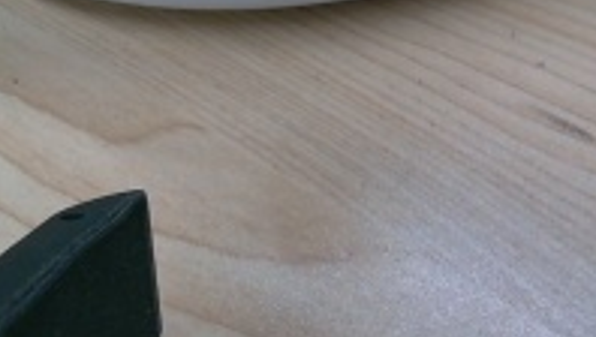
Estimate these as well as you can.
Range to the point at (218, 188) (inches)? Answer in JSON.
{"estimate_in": 5.3}

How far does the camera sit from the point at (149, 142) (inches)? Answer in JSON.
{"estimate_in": 5.7}

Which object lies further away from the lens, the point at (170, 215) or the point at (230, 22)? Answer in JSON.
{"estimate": "point at (230, 22)"}

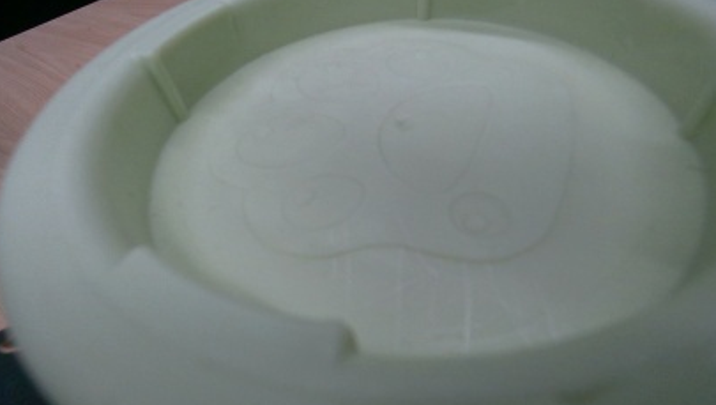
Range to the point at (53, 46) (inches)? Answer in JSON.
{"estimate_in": 16.4}

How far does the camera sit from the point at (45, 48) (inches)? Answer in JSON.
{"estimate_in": 16.4}

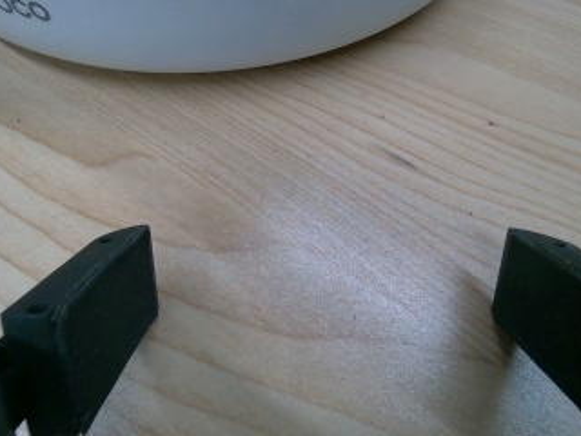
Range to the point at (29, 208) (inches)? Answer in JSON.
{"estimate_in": 4.5}

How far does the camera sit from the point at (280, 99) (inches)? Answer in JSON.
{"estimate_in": 5.2}

